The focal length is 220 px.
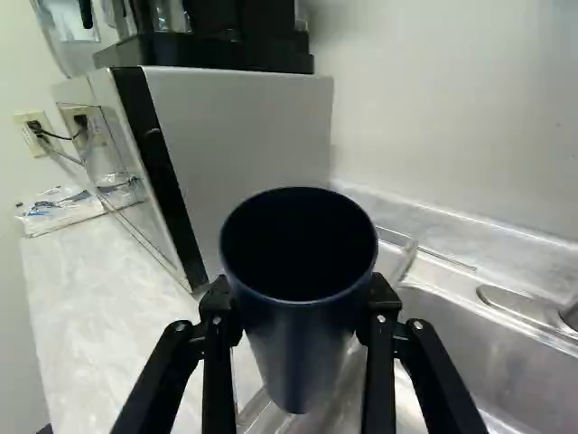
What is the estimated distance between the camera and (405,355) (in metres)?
0.114

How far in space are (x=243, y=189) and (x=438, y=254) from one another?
0.418 meters

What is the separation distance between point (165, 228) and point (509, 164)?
0.552 metres

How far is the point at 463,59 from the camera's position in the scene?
13.62 inches

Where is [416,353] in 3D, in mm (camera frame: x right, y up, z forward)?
(61, -64, 109)

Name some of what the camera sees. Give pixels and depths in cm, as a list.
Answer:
- dark blue cup [302, 348]: 10.8 cm

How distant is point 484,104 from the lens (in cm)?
35.3

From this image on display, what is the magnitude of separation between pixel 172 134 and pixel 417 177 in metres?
0.458

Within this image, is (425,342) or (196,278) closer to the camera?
(425,342)

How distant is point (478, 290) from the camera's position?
374 mm

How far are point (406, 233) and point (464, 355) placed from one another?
0.245m

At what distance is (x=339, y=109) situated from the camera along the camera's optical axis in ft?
1.682

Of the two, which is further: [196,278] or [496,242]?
[496,242]

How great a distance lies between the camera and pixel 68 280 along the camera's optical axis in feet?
1.362

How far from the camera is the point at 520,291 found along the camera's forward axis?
37.2 centimetres

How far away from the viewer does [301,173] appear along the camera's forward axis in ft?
1.499

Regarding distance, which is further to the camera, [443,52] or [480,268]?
[480,268]

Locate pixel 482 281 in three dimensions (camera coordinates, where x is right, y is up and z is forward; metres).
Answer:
(0.342, -0.101, 0.394)
